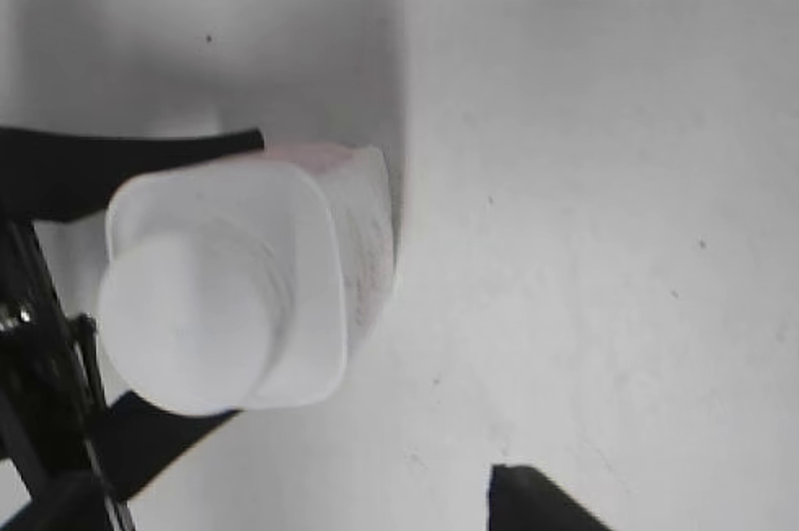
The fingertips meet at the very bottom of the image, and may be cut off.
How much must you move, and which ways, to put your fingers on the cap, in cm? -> Travel 2.0 cm to the left, 1.4 cm up and 4.8 cm forward.
